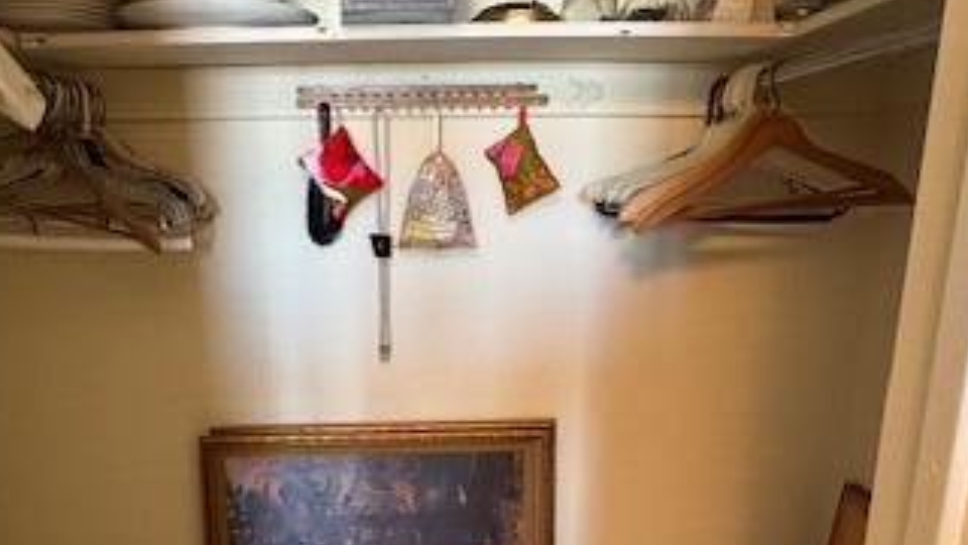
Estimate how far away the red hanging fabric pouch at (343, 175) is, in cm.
144.0
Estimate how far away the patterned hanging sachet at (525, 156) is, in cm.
144.9
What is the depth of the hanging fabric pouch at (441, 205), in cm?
147.0
